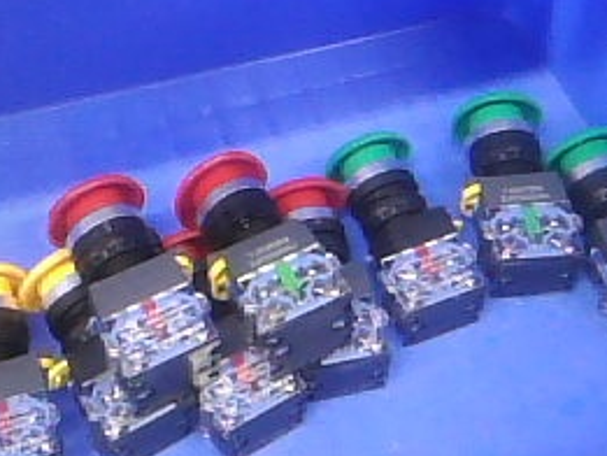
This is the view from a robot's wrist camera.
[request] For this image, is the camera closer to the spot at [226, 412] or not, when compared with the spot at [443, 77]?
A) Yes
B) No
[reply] A)
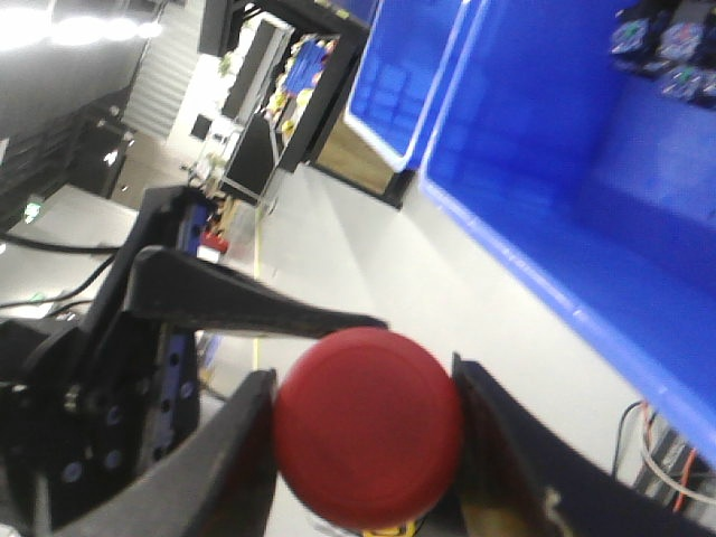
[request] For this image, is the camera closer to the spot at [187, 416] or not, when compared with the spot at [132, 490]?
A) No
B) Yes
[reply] A)
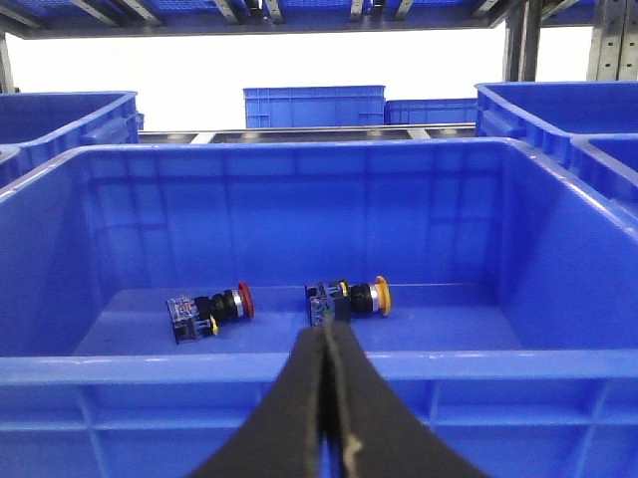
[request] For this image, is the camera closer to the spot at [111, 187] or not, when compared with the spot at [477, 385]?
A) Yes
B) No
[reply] B)
